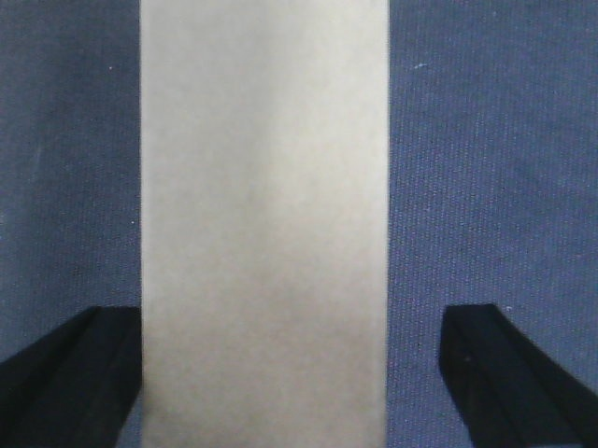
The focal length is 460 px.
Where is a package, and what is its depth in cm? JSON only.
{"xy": [263, 225], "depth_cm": 9.2}
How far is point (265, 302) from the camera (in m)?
0.09
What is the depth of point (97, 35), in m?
0.25
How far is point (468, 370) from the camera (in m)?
0.09
